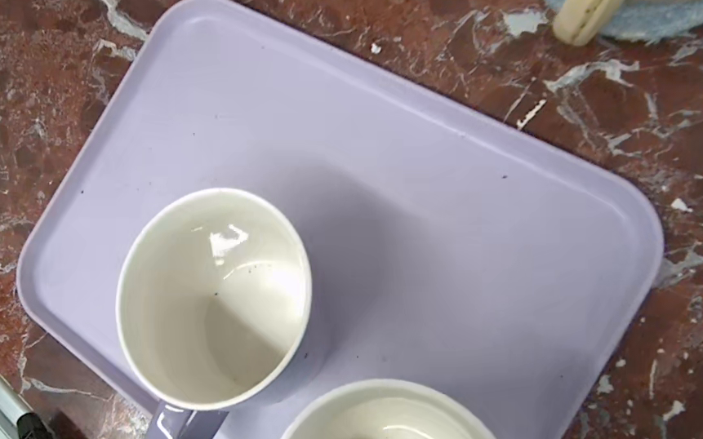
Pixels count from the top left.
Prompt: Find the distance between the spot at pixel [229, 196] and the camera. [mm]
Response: 232 millimetres.

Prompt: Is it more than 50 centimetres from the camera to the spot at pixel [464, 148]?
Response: No.

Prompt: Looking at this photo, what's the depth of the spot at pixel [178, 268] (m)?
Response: 0.262 metres.

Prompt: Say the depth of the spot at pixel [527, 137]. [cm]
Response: 30.1 centimetres.

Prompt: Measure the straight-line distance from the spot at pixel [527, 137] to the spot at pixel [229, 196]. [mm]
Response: 154 millimetres.

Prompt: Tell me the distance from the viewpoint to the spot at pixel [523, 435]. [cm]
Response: 27.0 centimetres.

